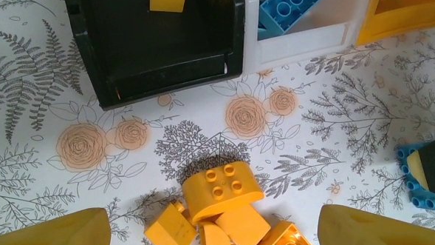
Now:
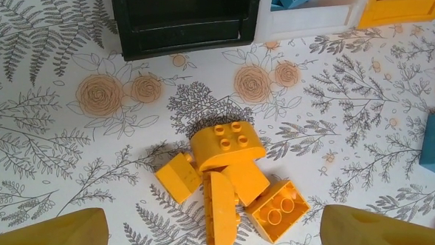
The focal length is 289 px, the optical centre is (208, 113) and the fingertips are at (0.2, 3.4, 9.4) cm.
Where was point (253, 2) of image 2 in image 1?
[237, 35]
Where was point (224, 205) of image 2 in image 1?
out of view
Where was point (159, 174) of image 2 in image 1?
[147, 234]
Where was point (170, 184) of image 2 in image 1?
[161, 244]
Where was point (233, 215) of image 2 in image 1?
out of view
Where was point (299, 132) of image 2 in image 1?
[300, 163]
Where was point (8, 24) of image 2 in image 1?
out of view
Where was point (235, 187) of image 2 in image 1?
[232, 237]
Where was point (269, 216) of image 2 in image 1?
out of view
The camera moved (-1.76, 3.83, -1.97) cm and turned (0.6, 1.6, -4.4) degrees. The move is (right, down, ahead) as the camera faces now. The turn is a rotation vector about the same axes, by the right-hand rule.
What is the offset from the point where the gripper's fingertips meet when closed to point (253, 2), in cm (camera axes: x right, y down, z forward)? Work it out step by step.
In image 1: (237, 35)
Lens distortion: small
Without the rotation = (237, 35) rotated by (-0.6, -1.6, 4.4) degrees = (235, 41)
Disparity in y = 41 - 2 = 39 px
Pixels from centre = 41 - 113 = -72 px
Depth = (focal length * move down - pixels from centre * move ahead) / disparity = (289 * 3.83 - (-72) * (-1.97)) / 39 = (1106.87 - 141.84) / 39 = 965.03 / 39 = 24.7 cm
Right of the camera = (x - centre x) * depth / focal length = (253 - 208) * 24.7 / 289 = 3.8 cm
Down from the camera = (y - centre y) * depth / focal length = (2 - 113) * 24.7 / 289 = -9.5 cm
Offset = (right, down, depth) - fingertips = (3.8, -9.5, 24.7) - (0.2, 3.4, 9.4) = (3.6, -12.9, 15.3) cm
Would the fingertips close on that exact spot? no
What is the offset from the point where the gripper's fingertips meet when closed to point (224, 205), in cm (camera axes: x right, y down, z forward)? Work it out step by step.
In image 1: out of view, so can't triangulate
Depth: about 23.1 cm
Right of the camera = (x - centre x) * depth / focal length = (224 - 208) * 23.1 / 289 = 1.3 cm
Down from the camera = (y - centre y) * depth / focal length = (205 - 113) * 23.1 / 289 = 7.4 cm
Offset = (right, down, depth) - fingertips = (1.3, 7.4, 23.1) - (0.2, 3.4, 9.4) = (1.1, 4.0, 13.7) cm
Would the fingertips close on that exact spot? no
